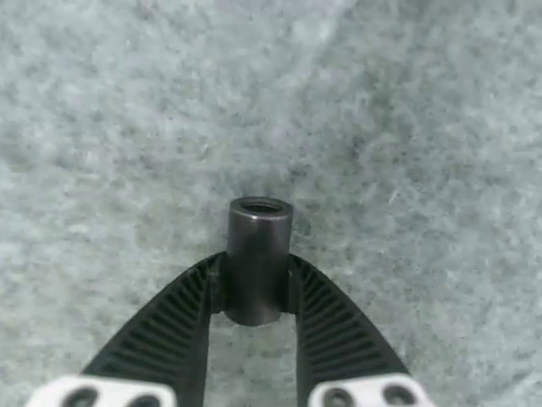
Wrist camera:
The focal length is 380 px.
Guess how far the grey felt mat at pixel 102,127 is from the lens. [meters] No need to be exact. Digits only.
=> 0.12
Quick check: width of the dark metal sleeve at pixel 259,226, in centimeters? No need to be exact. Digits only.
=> 2
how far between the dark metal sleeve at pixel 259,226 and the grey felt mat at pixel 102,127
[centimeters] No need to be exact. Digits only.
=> 6
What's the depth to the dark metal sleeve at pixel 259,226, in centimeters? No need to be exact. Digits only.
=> 11
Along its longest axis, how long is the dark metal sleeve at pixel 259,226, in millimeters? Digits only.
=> 40
